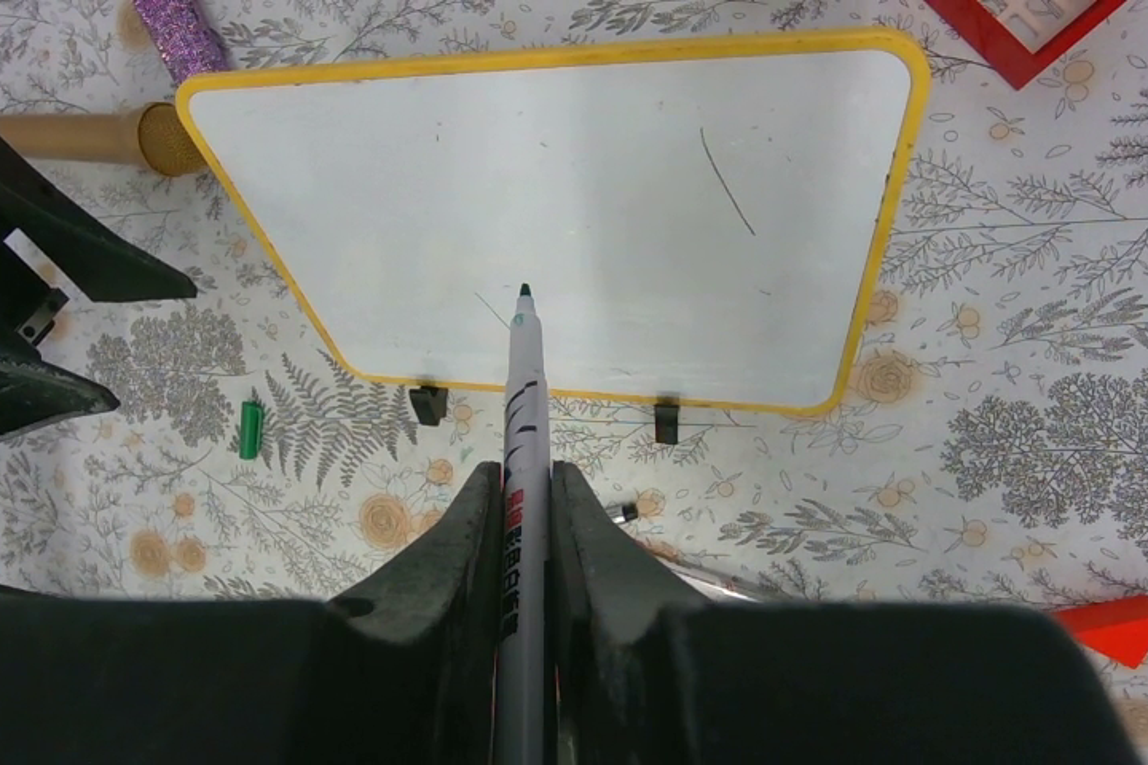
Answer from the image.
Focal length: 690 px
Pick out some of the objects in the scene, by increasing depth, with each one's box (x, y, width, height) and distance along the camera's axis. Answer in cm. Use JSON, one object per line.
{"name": "silver pen", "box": [493, 284, 59, 481], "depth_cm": 9.9}
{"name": "whiteboard with yellow frame", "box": [179, 29, 749, 385], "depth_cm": 28.4}
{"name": "green cylinder", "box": [239, 402, 24, 59], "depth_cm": 49.8}

